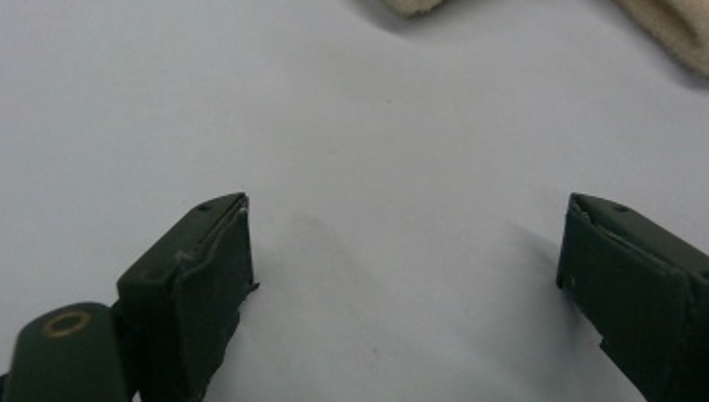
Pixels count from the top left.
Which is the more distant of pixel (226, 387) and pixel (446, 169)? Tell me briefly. Pixel (446, 169), by depth.
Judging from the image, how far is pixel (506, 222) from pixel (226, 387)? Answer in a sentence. It comes to 8.1 cm.
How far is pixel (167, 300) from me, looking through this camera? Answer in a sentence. It's about 6.0 cm away.
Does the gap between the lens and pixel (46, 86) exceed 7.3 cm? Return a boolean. true
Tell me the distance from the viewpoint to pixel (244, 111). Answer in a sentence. Pixel (244, 111) sits about 13.4 cm away.
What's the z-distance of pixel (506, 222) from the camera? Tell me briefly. 11.6 cm from the camera.
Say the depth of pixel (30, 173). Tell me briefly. 12.7 cm, roughly.
